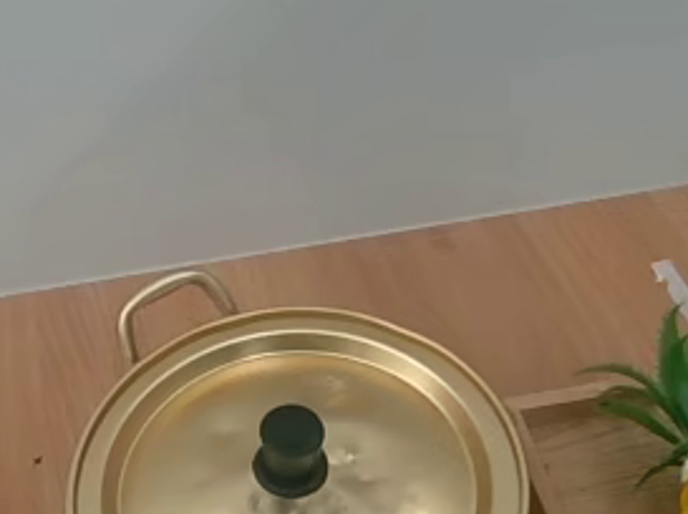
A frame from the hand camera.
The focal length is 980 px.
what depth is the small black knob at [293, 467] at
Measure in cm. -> About 34.5 cm
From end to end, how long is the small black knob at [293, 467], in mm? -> About 34 mm
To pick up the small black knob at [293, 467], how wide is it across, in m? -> About 0.022 m
